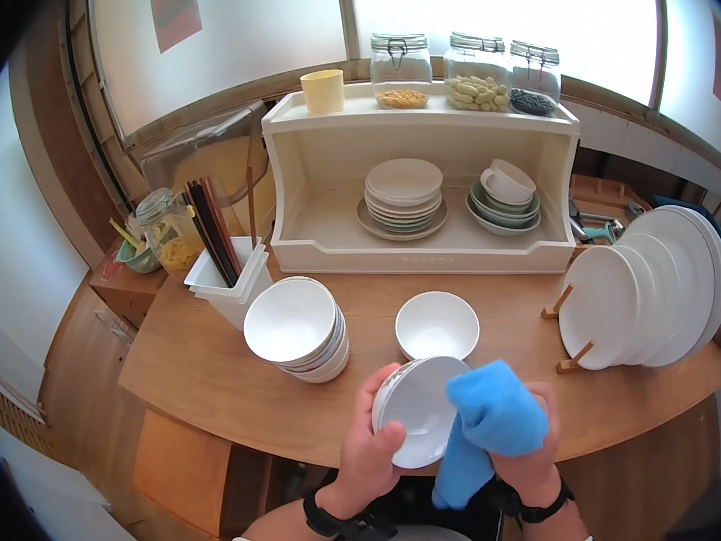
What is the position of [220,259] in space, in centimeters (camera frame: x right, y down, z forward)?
(-21.3, -1.6, 38.7)

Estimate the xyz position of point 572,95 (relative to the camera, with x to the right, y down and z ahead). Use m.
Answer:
(0.505, -0.426, 0.422)

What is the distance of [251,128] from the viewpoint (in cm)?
50.3

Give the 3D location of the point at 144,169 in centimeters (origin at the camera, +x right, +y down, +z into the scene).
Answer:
(-50.9, -23.2, 47.1)

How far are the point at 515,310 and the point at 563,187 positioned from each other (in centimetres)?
26.1

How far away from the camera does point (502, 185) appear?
0.452m

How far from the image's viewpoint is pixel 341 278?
49.0 centimetres

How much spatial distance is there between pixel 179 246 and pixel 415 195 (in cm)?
52.0

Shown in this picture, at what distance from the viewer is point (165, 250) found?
506 millimetres

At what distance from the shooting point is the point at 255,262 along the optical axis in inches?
14.17

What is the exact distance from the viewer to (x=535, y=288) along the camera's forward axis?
0.436 m

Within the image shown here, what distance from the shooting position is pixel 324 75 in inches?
15.12

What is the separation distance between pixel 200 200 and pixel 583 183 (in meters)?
0.880

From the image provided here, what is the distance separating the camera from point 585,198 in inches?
21.47

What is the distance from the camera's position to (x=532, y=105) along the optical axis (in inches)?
13.85
